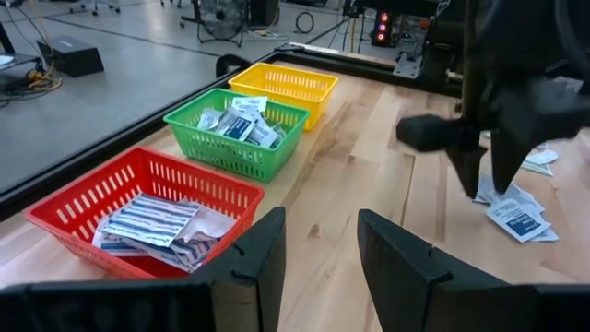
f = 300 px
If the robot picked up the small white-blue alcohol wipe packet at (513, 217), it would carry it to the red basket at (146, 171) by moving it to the left in the frame.
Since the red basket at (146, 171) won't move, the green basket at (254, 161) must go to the left in the image to meet it.
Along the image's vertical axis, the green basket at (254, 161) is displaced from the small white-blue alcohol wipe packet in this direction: up.
